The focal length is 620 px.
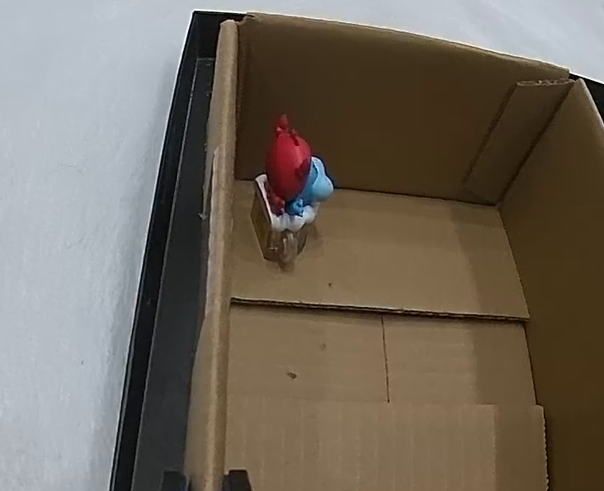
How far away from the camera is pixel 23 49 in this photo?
350 mm

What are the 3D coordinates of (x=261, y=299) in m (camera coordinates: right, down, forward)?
(-0.017, 0.022, 0.254)

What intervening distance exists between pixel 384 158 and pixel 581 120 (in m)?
0.092

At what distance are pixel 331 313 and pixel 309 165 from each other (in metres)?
0.065

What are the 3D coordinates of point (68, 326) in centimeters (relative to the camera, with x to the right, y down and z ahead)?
(-10.0, 3.3, 25.0)

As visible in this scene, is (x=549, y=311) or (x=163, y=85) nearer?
(x=549, y=311)

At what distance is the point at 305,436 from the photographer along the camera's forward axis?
0.224 metres

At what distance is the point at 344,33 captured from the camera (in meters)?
0.230

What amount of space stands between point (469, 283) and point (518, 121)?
77 mm

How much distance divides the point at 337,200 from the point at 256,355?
0.280 feet

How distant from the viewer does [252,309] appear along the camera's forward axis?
0.838ft

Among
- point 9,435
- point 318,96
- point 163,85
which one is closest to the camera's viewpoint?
point 9,435

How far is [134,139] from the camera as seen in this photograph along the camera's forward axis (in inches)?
12.37

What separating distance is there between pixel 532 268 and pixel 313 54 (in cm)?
13.4

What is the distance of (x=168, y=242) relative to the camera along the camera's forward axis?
271 mm

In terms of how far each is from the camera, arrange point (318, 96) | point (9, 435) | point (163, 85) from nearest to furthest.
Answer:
point (9, 435) < point (318, 96) < point (163, 85)

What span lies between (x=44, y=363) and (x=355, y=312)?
13.3cm

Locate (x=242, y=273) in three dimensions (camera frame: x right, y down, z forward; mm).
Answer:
(-25, 12, 259)

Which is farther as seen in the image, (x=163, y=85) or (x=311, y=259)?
(x=163, y=85)

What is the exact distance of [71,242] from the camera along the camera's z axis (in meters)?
0.274

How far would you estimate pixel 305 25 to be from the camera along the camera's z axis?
227 mm

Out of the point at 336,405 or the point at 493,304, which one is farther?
the point at 493,304

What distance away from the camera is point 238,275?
0.258 metres
